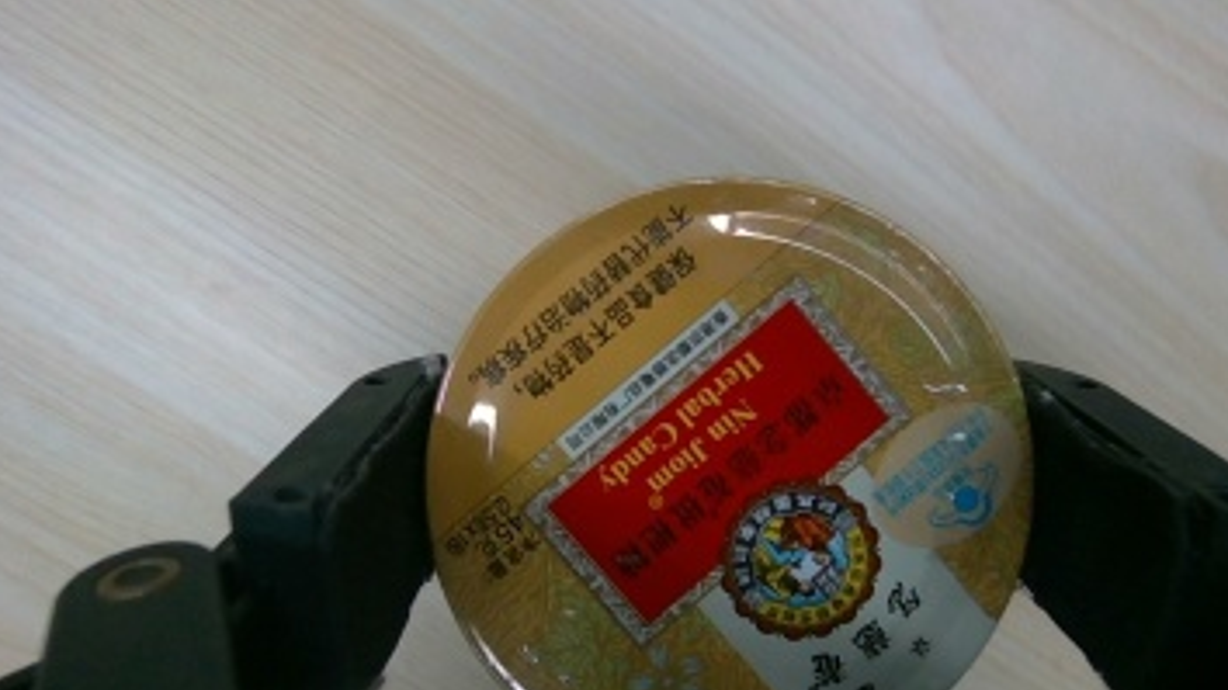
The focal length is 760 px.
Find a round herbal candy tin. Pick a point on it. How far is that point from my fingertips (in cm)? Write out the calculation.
Where the fingertips would meet: pixel (714, 400), depth ≈ 11.2 cm
Round herbal candy tin: pixel (730, 473), depth ≈ 7.5 cm
Ahead = object depth - fingertip depth = 7.5 - 11.2 = -3.7 cm
Right of the fingertips ≈ -0.1 cm
Down from the fingertips ≈ 0.5 cm
Straight-line distance = sqrt(ahead^2 + right^2 + down^2) = sqrt((-3.7)^2 + (-0.1)^2 + 0.5^2) = 3.7 cm
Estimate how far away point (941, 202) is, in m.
0.145
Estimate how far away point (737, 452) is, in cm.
7.5
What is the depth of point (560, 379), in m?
0.076
